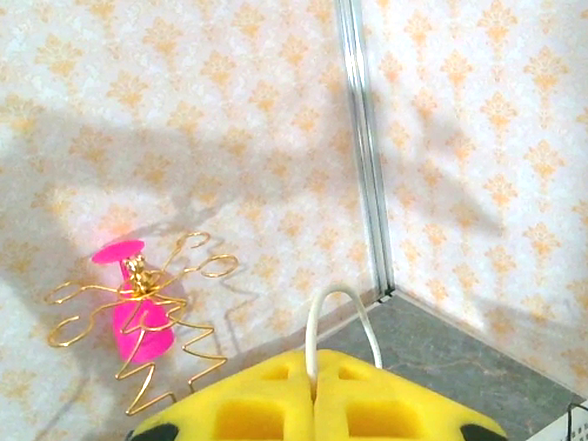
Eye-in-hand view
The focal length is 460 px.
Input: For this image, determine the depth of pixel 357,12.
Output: 79.1 centimetres
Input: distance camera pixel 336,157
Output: 88.8 centimetres
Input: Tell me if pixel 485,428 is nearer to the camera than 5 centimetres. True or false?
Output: false
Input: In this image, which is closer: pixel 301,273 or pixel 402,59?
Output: pixel 402,59
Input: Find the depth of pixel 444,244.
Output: 83.8 centimetres
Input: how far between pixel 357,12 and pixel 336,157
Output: 26.5 centimetres
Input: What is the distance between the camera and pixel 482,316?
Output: 82.1 centimetres
